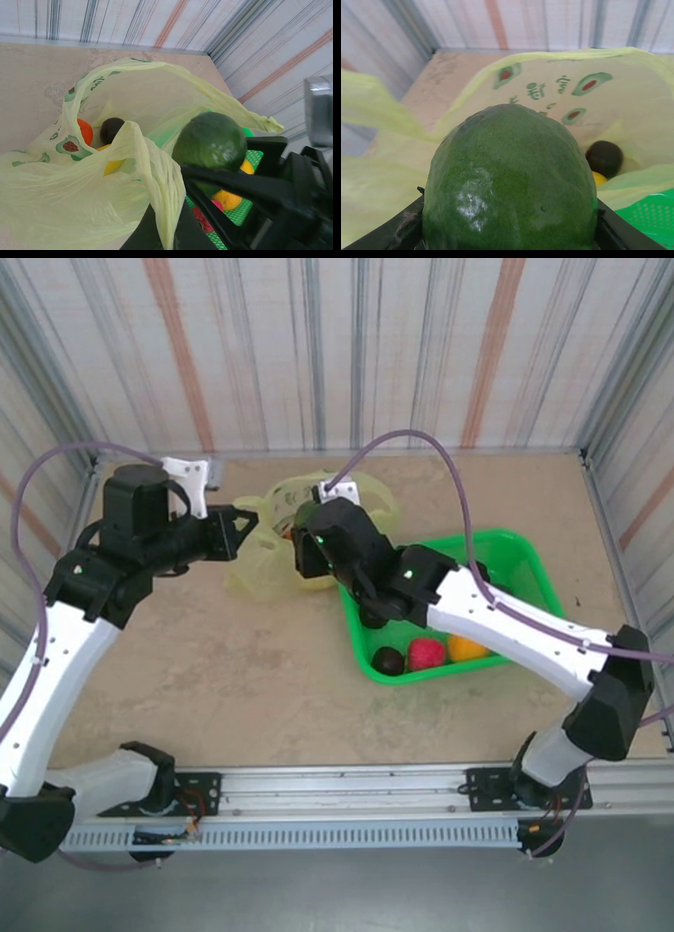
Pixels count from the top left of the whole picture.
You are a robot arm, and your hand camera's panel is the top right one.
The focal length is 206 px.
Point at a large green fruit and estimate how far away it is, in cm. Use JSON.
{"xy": [510, 177], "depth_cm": 6.1}
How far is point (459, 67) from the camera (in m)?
0.63
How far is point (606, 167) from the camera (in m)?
0.32
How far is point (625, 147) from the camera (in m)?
0.37
